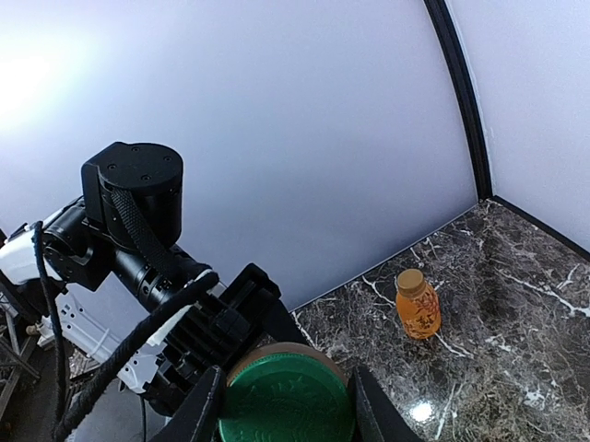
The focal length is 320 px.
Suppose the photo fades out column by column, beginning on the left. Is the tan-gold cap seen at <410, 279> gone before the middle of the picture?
No.
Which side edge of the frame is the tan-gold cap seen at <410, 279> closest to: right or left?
Right.
